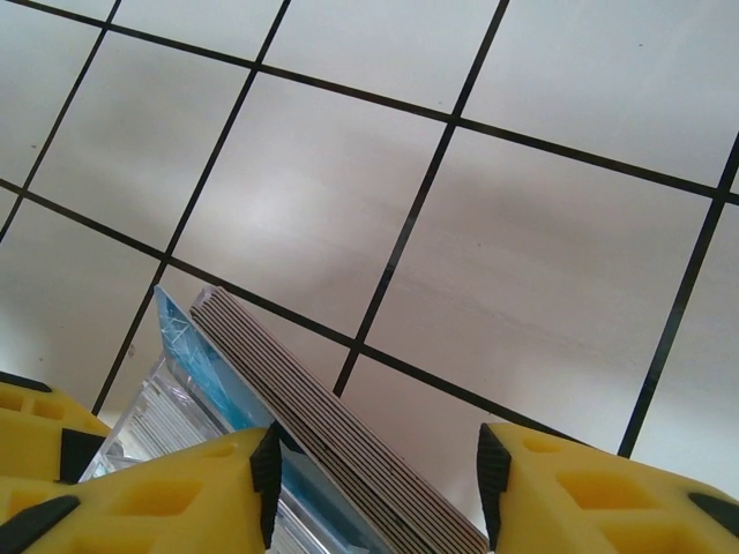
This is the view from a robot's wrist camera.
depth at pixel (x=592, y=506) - 7 cm
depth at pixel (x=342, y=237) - 19 cm
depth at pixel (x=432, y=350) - 17 cm
